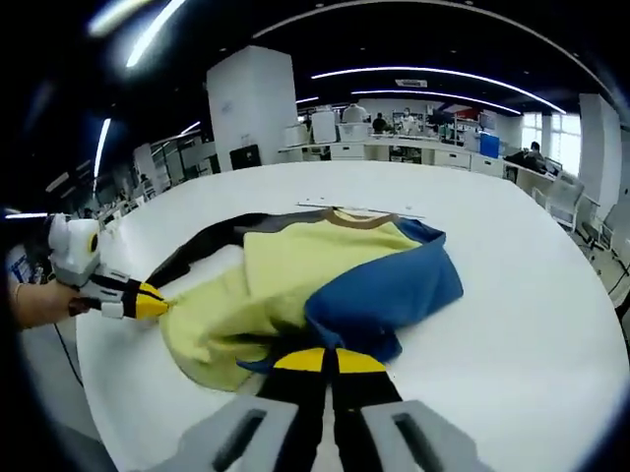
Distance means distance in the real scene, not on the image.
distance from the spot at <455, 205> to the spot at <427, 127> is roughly 579 centimetres
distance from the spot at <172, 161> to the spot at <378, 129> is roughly 585 centimetres
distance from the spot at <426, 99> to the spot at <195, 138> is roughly 681 centimetres
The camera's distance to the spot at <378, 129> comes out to 465 centimetres.
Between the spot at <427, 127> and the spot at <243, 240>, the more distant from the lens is the spot at <427, 127>.
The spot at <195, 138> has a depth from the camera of 457 centimetres.
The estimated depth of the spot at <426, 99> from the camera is 418 centimetres.
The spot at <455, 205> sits 41 centimetres from the camera.
